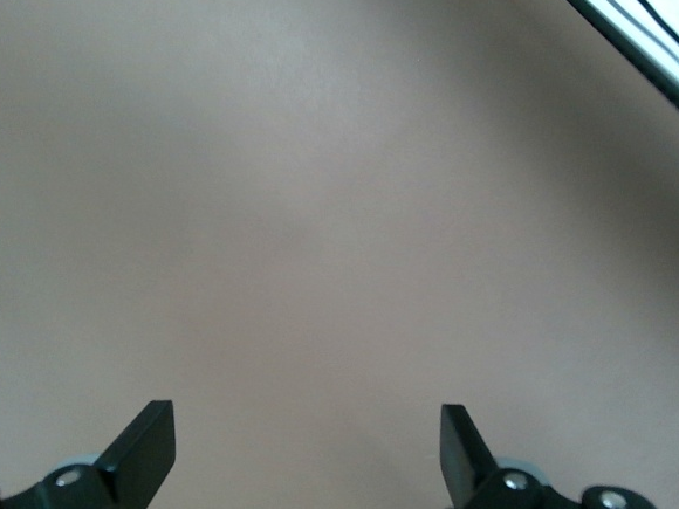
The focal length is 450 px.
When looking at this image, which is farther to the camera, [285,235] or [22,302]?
[22,302]

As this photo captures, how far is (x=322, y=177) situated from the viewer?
420 mm

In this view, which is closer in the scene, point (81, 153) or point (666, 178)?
point (666, 178)

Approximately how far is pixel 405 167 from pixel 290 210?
0.11 m

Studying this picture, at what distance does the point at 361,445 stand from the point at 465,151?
0.28 m

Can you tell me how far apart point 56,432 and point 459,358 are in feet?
1.34

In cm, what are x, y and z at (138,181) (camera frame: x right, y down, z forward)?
(-19.9, -7.2, 44.7)

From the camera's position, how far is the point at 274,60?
42.6 cm

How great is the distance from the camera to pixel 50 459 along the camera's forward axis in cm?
46.2

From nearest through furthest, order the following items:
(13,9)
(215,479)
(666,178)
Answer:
(666,178) → (215,479) → (13,9)

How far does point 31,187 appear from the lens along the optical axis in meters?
0.46

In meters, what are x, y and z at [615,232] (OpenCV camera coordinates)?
(0.236, -0.019, 0.383)

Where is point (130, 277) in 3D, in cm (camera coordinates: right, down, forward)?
(-20.7, 2.3, 44.9)

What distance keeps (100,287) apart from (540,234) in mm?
423

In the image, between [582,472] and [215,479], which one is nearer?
[582,472]

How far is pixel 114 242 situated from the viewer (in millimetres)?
451

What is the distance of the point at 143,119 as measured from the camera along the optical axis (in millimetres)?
446

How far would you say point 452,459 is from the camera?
5.17 inches

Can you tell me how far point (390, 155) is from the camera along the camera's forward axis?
16.17 inches

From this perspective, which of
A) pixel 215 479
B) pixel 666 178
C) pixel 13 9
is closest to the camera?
pixel 666 178

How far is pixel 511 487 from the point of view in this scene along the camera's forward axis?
102mm

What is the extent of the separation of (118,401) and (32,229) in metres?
0.20

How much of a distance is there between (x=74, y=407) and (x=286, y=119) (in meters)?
0.36
